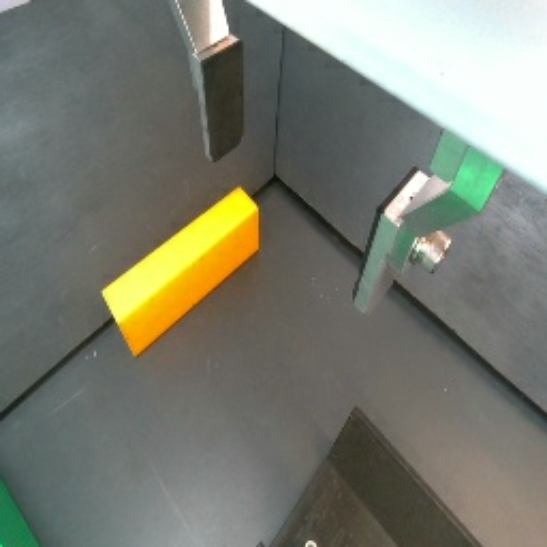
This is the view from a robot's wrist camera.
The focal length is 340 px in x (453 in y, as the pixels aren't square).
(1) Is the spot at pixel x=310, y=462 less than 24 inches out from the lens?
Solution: yes
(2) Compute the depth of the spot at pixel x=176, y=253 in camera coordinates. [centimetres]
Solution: 30.0
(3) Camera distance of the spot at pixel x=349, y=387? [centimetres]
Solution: 29.5
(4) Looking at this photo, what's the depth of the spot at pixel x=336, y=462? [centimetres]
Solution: 25.6
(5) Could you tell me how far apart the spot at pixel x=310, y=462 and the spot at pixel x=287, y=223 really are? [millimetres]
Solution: 197
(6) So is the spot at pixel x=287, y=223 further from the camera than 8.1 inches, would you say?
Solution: yes
